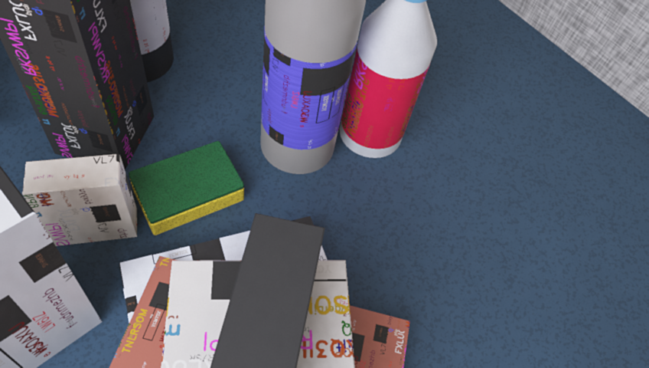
- the box at pixel (81,198) ↔ the sponge at pixel (187,186) distance: 3.7 inches
- the sponge at pixel (187,186) depth (from camera): 19.5 inches
- the box at pixel (81,198) distance from viewpoint: 16.9 inches
- which nearer point (296,308) or point (15,178): point (296,308)
- point (296,308) distance from point (15,178): 14.0 inches
- point (308,126) depth (from camera): 19.3 inches
- farthest of point (216,277) and point (55,238): point (55,238)
